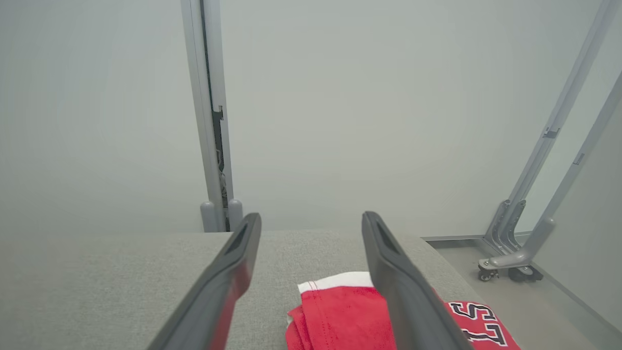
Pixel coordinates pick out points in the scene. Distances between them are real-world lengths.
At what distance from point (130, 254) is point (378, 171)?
63.6 centimetres

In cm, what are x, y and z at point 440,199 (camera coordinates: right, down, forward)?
(43.5, 8.4, 84.5)

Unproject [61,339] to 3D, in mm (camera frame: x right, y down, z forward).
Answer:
(-228, 149, 203)

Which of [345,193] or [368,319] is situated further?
[345,193]

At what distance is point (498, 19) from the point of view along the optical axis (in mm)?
639

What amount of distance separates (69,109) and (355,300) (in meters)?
0.726

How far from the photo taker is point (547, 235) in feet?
2.462

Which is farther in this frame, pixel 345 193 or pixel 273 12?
pixel 345 193

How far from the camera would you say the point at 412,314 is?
0.062 metres

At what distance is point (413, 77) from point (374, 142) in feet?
0.615

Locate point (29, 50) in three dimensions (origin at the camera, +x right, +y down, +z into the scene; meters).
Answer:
(-0.583, -0.261, 0.503)

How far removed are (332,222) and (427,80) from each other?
18.90 inches

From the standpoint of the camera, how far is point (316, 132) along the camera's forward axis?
68.4 centimetres

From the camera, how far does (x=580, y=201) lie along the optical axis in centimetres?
67.3

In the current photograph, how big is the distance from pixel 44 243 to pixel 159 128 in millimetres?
345

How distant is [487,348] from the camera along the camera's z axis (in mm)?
219

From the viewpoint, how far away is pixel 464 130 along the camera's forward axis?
75.1 centimetres

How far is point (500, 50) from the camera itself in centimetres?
66.9

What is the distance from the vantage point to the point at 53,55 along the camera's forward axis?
0.515m

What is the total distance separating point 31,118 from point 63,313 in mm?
570

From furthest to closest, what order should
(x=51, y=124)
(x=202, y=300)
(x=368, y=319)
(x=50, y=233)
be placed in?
1. (x=50, y=233)
2. (x=51, y=124)
3. (x=368, y=319)
4. (x=202, y=300)

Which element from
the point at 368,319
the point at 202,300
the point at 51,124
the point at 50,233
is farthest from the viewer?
the point at 50,233

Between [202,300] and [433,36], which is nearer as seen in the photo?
[202,300]
